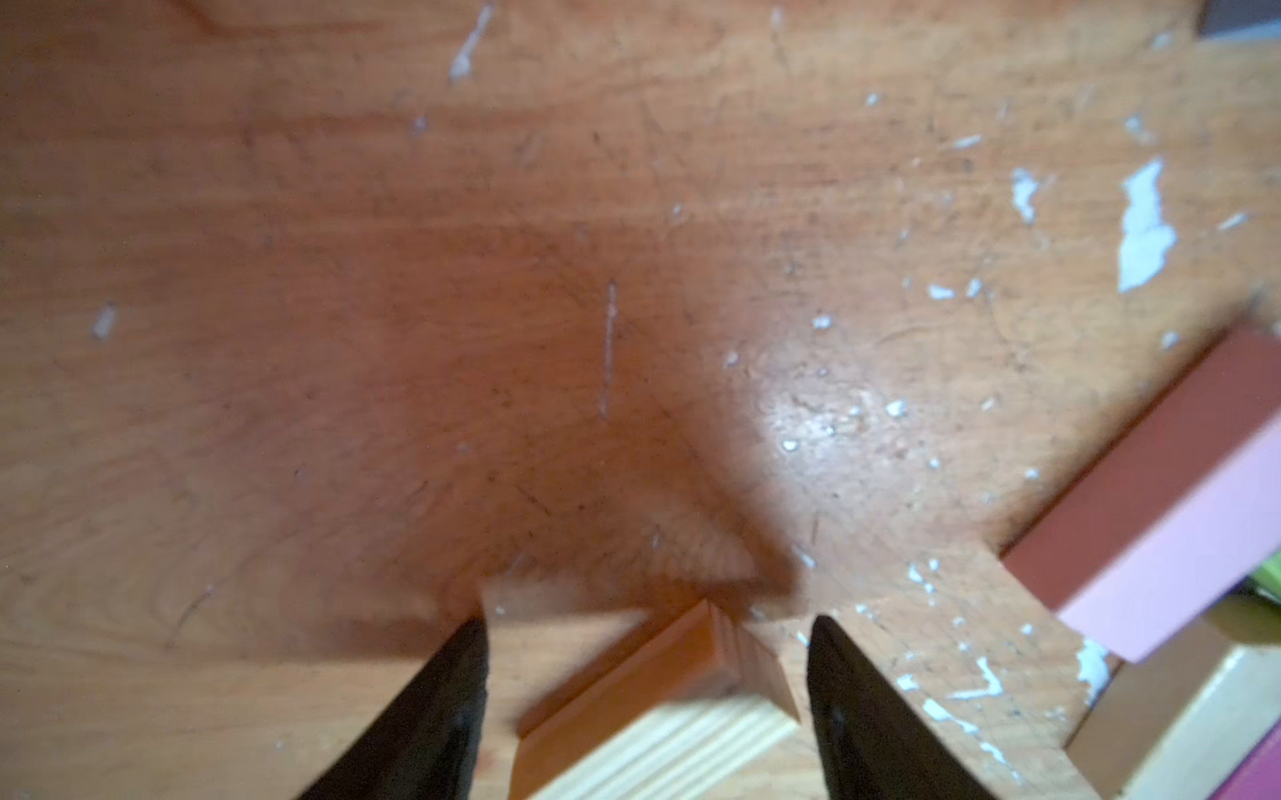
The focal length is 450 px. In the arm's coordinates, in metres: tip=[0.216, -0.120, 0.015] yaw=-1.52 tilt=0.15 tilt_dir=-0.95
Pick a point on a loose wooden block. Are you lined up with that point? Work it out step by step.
Loose wooden block: pixel (658, 699)
Spot straight below the gripper: (647, 640)
Error right in the image: about 0.001 m
Error up in the image: about -0.002 m
Image right, in the arm's axes = (cos(yaw), sin(yaw)) = (cos(-1.52), sin(-1.52)) = (0.051, -0.999)
Image up, in the arm's axes = (-sin(yaw), cos(yaw)) = (0.999, 0.051)
Move = error right * image right + error up * image up = 0.001 * (0.051, -0.999) + (-0.002) * (0.999, 0.051) = (-0.002, -0.001) m
New position = tip + move = (0.216, -0.120) + (-0.002, -0.001) = (0.214, -0.121) m
Distance to move = sqrt((-0.002)^2 + (-0.001)^2) = 0.002 m
Lined up (within 0.02 m)? 0.002 < 0.02, so yes
